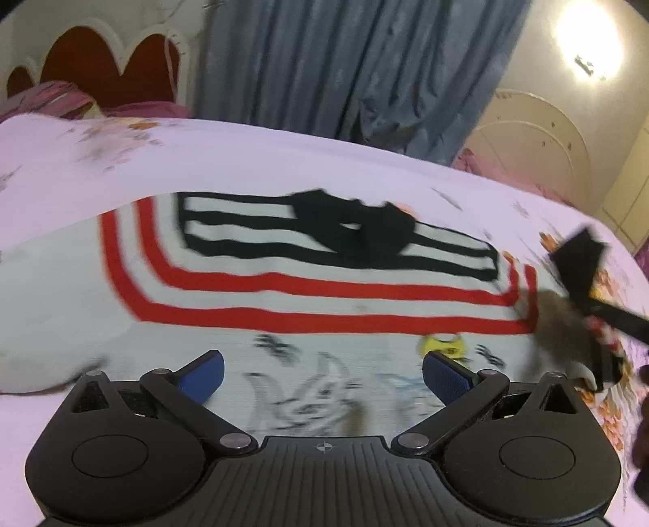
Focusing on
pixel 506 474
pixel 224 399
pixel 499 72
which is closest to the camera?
pixel 506 474

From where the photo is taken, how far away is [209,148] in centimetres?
38.1

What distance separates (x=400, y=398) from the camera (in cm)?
20.1

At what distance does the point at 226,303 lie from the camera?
222 mm

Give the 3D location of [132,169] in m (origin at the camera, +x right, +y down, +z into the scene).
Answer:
(-0.247, -0.142, 0.309)

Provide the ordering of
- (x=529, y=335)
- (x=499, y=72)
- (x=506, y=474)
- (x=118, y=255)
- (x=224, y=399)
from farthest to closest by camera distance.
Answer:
(x=499, y=72), (x=529, y=335), (x=118, y=255), (x=224, y=399), (x=506, y=474)

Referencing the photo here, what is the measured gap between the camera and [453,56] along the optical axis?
1060mm

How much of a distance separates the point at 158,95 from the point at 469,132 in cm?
163.2

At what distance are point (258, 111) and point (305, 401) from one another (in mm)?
1495

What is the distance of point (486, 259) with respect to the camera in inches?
13.85

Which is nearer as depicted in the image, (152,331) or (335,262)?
(152,331)

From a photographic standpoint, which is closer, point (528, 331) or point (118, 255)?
point (118, 255)

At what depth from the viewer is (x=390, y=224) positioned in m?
0.346

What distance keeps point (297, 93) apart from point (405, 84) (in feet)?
1.770

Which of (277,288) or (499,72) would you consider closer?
(277,288)

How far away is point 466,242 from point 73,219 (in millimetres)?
471

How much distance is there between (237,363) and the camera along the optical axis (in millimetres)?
192

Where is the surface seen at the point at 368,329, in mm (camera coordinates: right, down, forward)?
(34, 39, 239)

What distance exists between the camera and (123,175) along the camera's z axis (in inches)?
11.70

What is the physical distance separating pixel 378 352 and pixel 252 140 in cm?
37.4

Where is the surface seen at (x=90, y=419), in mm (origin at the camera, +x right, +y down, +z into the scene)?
(-62, 36, 55)

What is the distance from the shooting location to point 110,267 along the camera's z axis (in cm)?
20.7

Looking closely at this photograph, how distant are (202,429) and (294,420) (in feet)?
0.398
